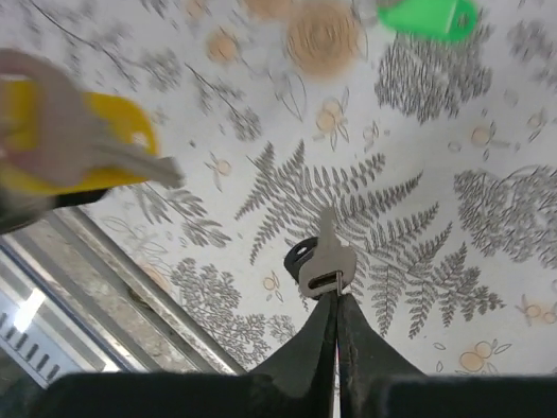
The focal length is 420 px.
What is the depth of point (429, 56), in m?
0.206
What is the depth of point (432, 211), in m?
0.220
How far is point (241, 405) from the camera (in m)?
0.033
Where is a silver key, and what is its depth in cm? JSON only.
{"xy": [329, 272], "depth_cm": 15.5}
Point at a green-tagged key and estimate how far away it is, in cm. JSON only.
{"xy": [428, 14], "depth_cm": 20.0}
